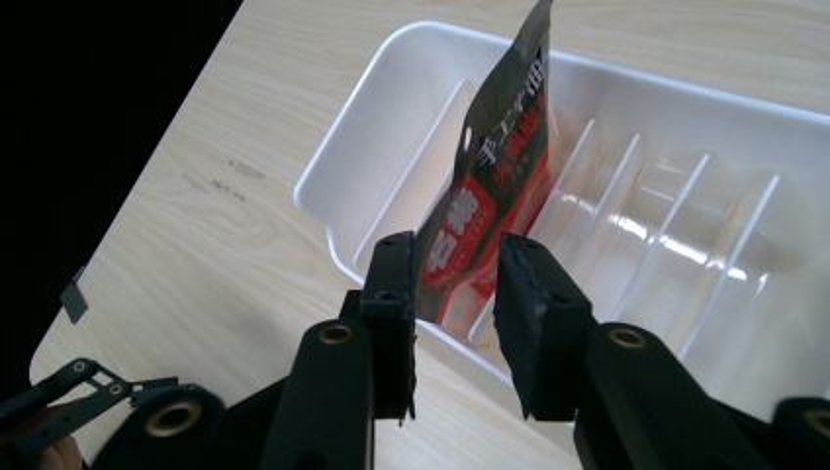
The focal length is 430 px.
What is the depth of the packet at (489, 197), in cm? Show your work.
Actual size ≈ 11.1 cm
Edge pixels: (439, 322), (547, 56)
Apparent size = sqrt((547 - 439)^2 + (322 - 56)^2) = 287 px
Distance from the camera = focal length * actual size / apparent size = 430 * 11.1 / 287 = 16.6 cm
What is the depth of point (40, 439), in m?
0.212
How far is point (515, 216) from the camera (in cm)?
18.3
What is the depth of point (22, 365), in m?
0.455
